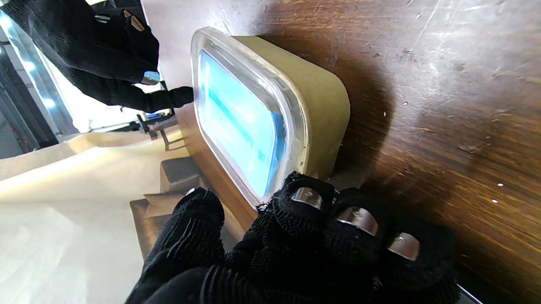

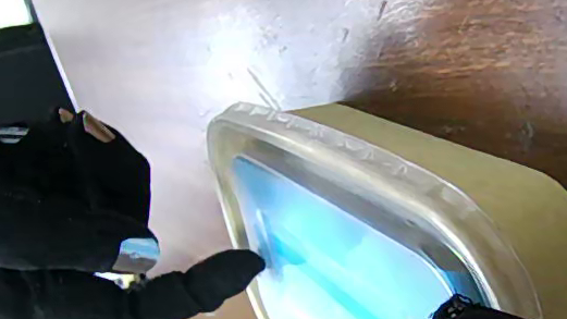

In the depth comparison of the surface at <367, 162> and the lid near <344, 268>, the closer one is the surface at <367, 162>.
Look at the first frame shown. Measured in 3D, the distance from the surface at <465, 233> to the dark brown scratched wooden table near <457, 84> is 74 mm.
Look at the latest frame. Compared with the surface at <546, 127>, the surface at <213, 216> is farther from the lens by 297 mm.
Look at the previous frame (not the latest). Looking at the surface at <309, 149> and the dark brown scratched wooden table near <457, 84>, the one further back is the surface at <309, 149>.
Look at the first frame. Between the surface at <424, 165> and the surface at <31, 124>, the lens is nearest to the surface at <424, 165>.
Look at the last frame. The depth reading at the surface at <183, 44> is 375 mm.
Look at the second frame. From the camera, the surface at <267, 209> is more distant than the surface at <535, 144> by 97 mm.
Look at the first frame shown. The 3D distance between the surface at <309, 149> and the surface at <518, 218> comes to 96 mm.
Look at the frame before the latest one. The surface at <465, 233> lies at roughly 116 mm from the camera.
